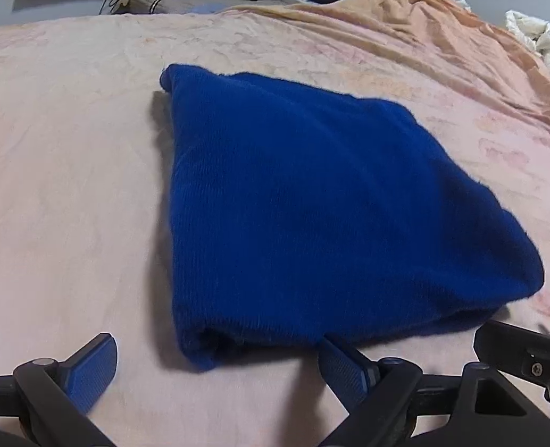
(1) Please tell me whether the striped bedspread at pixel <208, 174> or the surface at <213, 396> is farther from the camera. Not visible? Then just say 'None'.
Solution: None
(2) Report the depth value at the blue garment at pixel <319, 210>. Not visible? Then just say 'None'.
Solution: 0.204 m.
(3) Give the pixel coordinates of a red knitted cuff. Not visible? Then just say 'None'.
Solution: None
